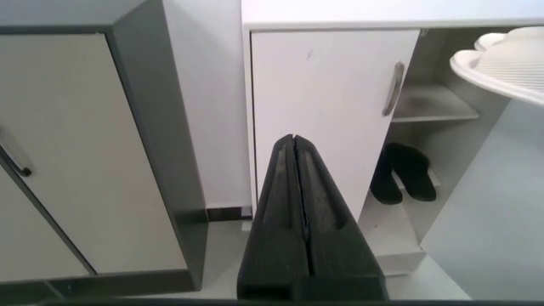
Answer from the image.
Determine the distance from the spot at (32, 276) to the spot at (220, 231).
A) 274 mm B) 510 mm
B
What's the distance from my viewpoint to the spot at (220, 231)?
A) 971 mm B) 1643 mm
A
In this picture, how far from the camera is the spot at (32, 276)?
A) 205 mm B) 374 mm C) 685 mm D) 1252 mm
C
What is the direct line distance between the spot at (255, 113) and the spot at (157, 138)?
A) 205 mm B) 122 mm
A
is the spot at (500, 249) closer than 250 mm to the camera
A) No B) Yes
A
